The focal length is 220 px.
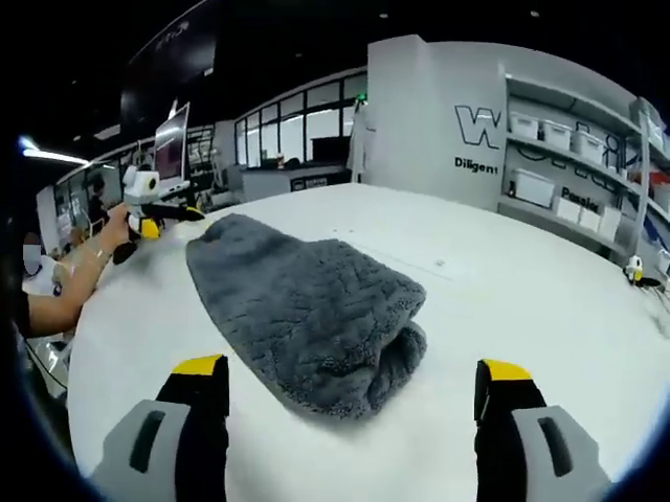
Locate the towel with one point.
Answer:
(305, 309)

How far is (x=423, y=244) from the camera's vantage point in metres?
0.43

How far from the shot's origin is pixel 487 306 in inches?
9.75

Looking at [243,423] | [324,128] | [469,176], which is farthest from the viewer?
[324,128]

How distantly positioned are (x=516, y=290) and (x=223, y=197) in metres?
4.87

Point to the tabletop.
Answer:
(544, 314)

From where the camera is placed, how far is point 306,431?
12.3 centimetres

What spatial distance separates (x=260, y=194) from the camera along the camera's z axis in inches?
102.07

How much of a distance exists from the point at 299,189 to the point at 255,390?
232.4cm

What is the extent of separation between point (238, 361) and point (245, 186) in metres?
3.17

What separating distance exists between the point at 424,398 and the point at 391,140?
2.78m

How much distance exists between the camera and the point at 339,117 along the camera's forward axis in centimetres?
333.8

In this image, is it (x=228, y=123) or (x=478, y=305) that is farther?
(x=228, y=123)

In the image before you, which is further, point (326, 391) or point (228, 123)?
point (228, 123)

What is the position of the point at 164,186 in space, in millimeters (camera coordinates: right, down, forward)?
(-523, -213, 449)

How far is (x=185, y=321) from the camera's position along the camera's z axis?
8.35 inches

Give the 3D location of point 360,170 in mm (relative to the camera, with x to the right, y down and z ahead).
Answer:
(162, -1071, 2490)

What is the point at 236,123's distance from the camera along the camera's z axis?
516.3cm

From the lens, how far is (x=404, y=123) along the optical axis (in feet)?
7.26
